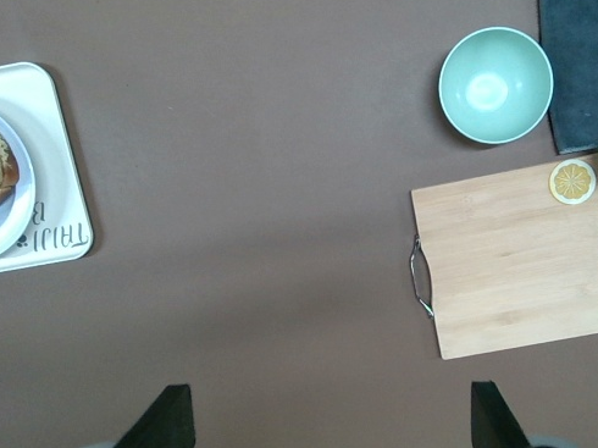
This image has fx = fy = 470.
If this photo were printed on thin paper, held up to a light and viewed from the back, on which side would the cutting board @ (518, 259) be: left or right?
left
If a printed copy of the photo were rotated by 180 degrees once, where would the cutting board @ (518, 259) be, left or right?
left
